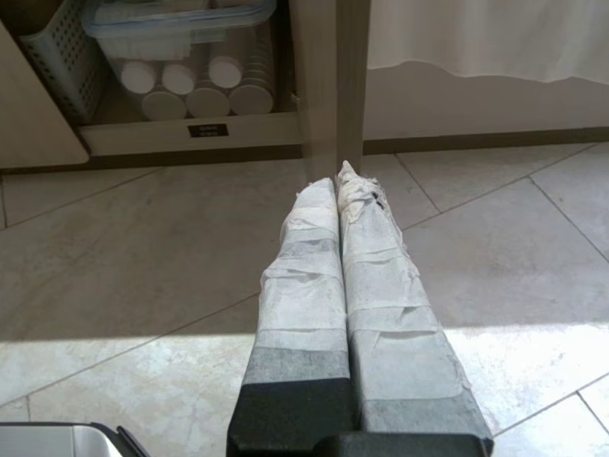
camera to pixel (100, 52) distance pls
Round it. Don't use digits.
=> ninety-four centimetres
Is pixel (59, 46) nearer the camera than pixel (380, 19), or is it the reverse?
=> pixel (380, 19)
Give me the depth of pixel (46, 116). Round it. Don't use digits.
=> eighty-one centimetres
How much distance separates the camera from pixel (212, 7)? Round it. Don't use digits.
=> eighty-one centimetres
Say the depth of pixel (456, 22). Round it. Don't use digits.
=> sixty-seven centimetres
